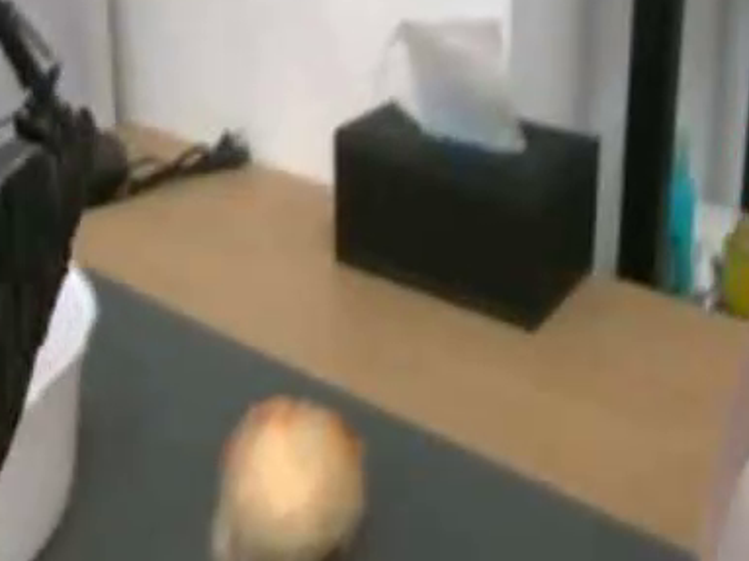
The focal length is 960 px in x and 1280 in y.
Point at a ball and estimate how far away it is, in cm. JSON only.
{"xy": [290, 485], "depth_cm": 52.2}
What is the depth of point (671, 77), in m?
0.940
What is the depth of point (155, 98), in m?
1.159
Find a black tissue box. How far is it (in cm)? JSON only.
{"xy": [470, 210], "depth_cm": 77.5}
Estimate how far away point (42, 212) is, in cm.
10.7
